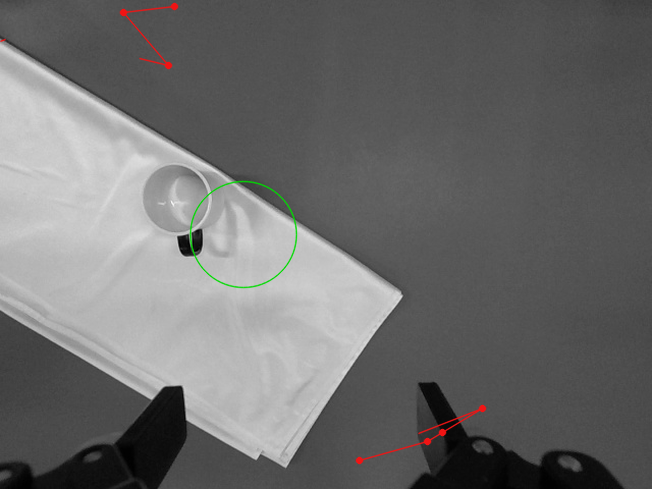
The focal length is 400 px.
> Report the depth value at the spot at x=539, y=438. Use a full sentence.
The spot at x=539, y=438 appears at a camera distance of 0.627 metres.
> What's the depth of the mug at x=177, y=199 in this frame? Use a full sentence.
Relative to the camera, the mug at x=177, y=199 sits at a depth of 0.597 metres.
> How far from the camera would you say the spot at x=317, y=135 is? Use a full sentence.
Seen from the camera, the spot at x=317, y=135 lies at a depth of 0.591 metres.
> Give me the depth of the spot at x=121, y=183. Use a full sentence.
The depth of the spot at x=121, y=183 is 0.595 metres.
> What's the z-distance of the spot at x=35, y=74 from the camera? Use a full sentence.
From where the picture was taken, the spot at x=35, y=74 is about 0.574 metres away.
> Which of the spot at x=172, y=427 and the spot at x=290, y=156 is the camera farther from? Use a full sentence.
Between the spot at x=172, y=427 and the spot at x=290, y=156, the more distant from the lens is the spot at x=290, y=156.
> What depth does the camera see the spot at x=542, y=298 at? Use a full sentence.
The distance between the camera and the spot at x=542, y=298 comes out to 0.609 metres.
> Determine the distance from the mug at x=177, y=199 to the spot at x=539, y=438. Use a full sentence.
The spot at x=539, y=438 lies at a distance from the mug at x=177, y=199 of about 0.684 metres.
